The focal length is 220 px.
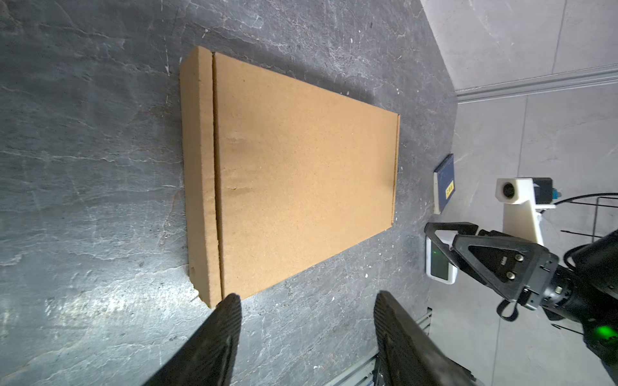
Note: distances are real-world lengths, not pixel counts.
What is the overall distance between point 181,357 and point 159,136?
0.14 m

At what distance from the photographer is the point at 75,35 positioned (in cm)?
12.8

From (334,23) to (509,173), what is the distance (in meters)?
0.75

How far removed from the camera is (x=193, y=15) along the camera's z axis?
0.555 feet

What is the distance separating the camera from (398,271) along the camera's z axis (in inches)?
20.14

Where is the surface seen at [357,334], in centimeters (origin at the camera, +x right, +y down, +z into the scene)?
(9.0, 26.1, 39.9)

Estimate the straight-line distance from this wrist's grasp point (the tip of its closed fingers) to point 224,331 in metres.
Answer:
0.03

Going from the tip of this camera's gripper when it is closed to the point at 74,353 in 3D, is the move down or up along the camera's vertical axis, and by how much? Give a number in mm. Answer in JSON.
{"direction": "down", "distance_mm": 52}

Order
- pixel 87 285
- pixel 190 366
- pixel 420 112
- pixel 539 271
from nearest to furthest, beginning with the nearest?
pixel 190 366
pixel 87 285
pixel 539 271
pixel 420 112

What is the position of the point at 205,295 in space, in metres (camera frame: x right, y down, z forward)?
(-0.073, 0.074, 0.153)

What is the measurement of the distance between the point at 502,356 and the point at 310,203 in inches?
32.74

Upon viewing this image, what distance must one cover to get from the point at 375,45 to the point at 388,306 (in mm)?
384

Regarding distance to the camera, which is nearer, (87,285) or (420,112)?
(87,285)

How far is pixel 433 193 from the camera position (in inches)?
25.81

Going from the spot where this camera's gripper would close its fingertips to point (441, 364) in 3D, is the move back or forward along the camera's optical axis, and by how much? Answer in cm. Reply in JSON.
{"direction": "back", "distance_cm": 3.7}

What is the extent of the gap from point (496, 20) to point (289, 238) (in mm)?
698

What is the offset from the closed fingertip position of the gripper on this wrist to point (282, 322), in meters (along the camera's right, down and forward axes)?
(-0.032, 0.108, 0.169)

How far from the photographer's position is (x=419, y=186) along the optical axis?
1.852 feet

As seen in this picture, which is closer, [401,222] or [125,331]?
[125,331]

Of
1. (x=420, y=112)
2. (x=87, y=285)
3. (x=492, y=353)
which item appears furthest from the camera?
(x=492, y=353)

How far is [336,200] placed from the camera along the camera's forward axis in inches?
9.19

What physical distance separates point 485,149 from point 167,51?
919 millimetres

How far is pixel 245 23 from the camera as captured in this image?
0.20 meters

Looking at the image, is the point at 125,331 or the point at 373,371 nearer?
the point at 125,331

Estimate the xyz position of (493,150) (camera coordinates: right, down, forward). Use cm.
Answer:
(62.2, -10.3, 72.6)

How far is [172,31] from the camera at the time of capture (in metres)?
0.16

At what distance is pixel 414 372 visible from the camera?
0.192 feet
